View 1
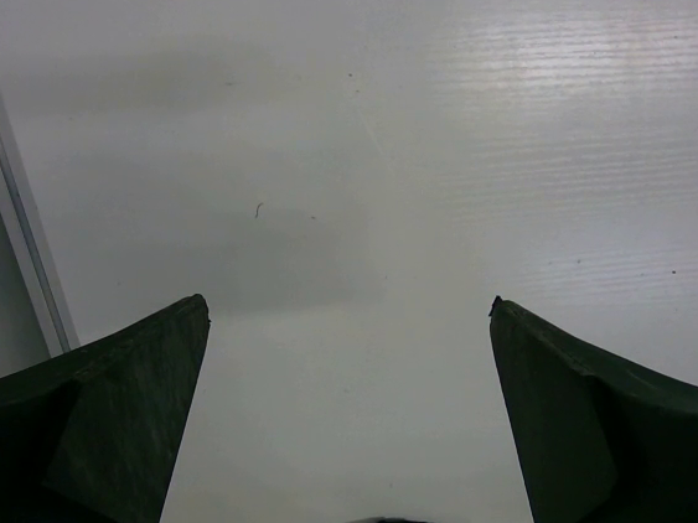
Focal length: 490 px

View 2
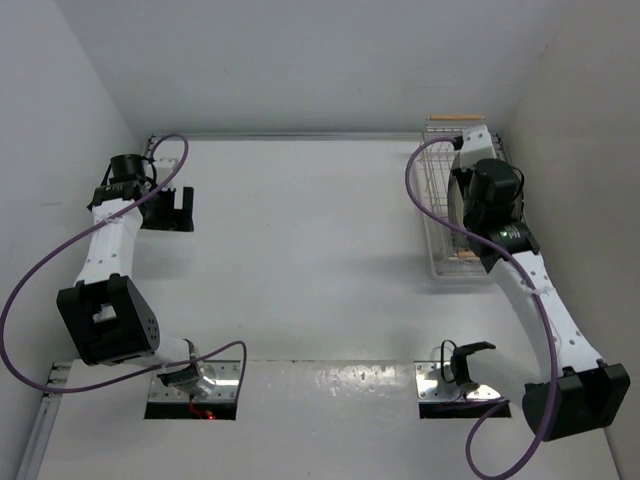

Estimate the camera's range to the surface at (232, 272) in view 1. 30.6 cm.
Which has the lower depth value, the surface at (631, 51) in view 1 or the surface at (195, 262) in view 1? The surface at (631, 51) in view 1.
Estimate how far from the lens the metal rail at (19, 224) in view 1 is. 30.2 cm.
